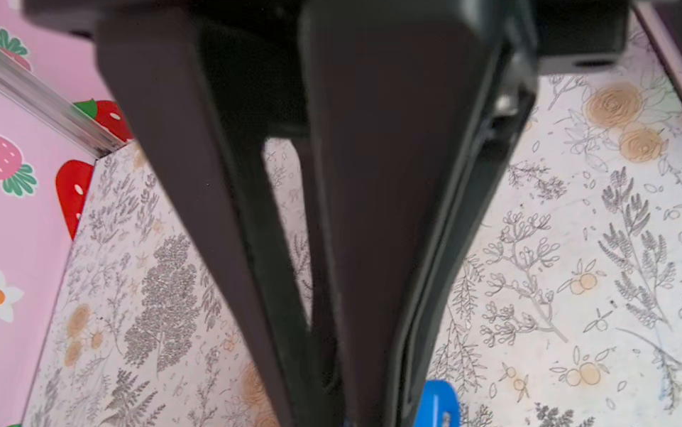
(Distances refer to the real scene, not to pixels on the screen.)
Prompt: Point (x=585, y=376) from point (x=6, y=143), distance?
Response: ~74.8 cm

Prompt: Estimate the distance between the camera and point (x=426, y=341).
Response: 9.1 cm, roughly.

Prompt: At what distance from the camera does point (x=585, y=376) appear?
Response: Estimated at 28.6 cm.

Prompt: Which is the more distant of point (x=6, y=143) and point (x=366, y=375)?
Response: Point (x=6, y=143) is deeper.

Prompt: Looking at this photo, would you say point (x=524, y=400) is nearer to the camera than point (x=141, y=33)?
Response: no

